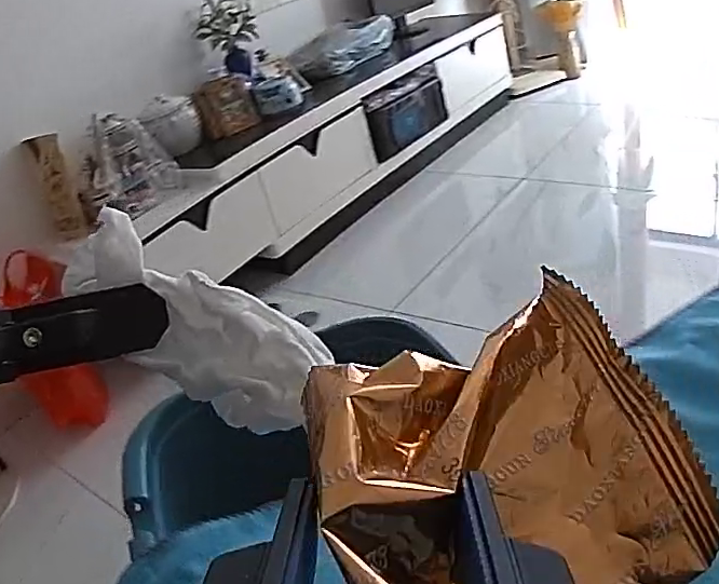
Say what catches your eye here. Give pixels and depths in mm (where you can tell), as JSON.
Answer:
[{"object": "orange bag", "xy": [52, 378]}, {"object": "crumpled gold snack wrapper", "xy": [507, 440], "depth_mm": 133}, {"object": "tissue", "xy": [236, 344], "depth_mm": 169}]

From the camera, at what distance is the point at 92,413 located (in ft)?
5.135

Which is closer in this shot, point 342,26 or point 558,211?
point 558,211

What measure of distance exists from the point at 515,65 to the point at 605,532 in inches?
125.40

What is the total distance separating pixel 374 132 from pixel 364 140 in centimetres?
6.0

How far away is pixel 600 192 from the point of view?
6.589 feet

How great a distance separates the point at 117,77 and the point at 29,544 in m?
1.283

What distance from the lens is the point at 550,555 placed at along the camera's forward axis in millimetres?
92

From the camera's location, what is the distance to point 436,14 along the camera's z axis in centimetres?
289.8

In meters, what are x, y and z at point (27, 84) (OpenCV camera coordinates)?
(-0.889, -0.566, 1.562)

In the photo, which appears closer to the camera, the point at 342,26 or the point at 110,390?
the point at 110,390

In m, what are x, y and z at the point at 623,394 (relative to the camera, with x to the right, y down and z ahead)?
(0.056, 0.021, 0.132)

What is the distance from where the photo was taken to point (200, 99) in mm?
1910

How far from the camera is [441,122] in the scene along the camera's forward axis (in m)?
2.440

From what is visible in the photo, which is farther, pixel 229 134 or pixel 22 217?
pixel 229 134

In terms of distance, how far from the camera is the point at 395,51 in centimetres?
240.1

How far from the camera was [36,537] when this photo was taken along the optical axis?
4.251ft

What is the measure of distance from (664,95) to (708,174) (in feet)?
2.794
